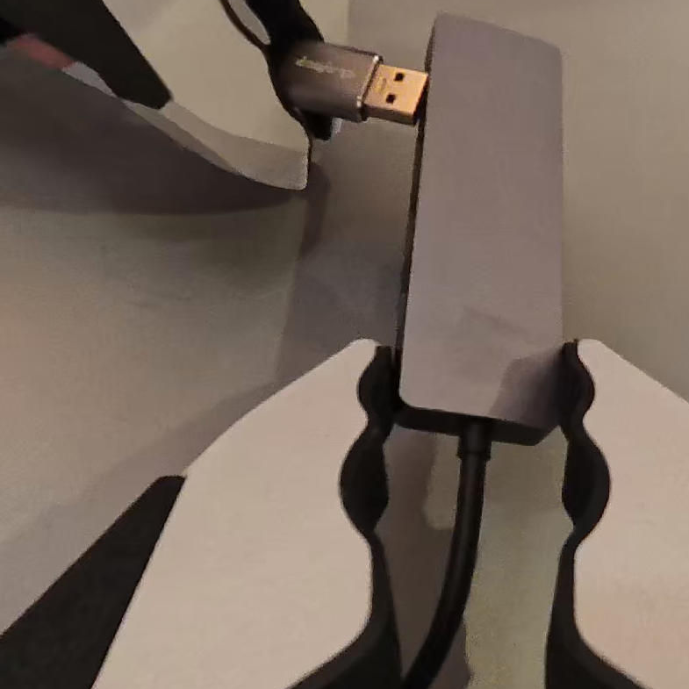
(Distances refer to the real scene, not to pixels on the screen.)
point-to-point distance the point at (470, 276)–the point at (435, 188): 2.0 centimetres
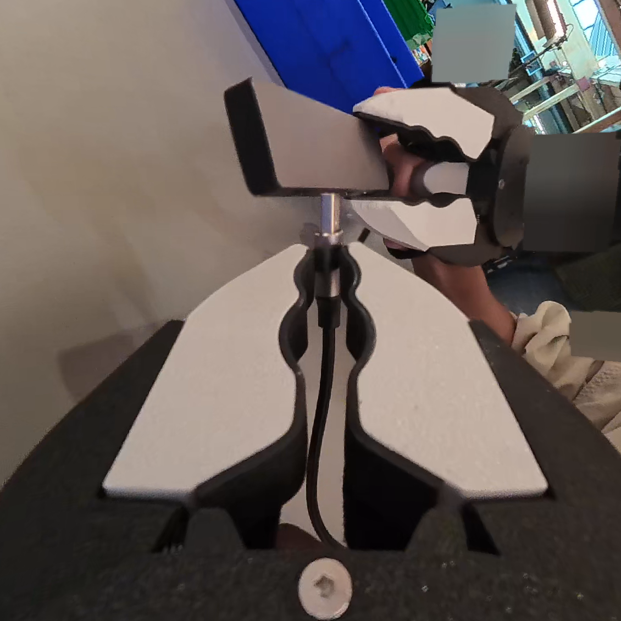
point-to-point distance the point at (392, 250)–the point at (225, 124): 15.4 centimetres
